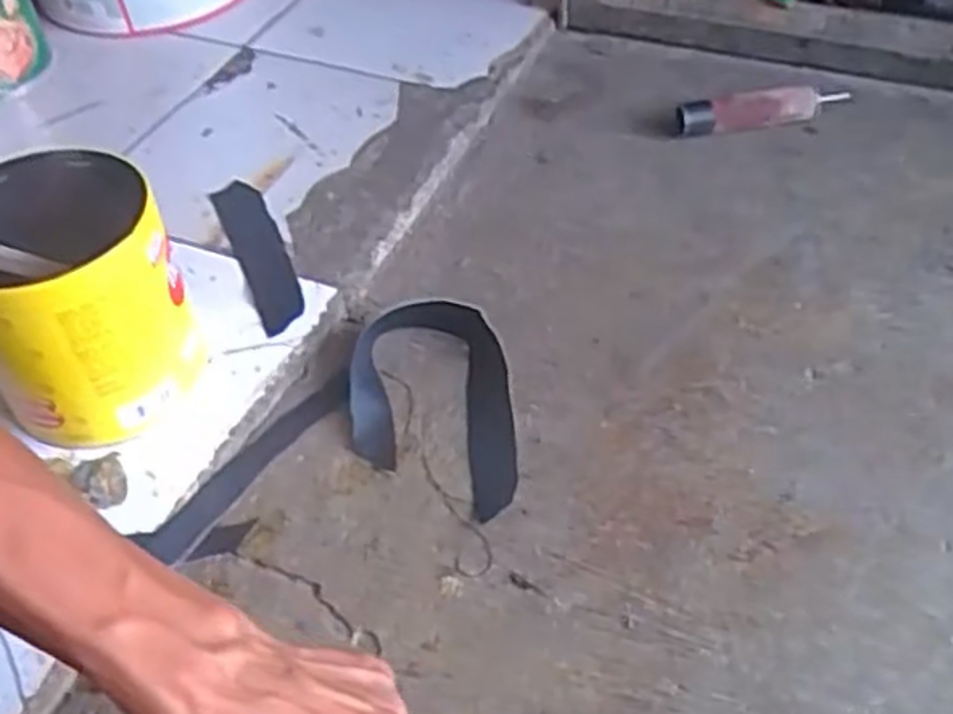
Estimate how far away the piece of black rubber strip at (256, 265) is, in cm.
83.0
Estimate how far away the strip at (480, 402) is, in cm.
69.9
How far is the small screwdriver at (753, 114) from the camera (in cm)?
93.6
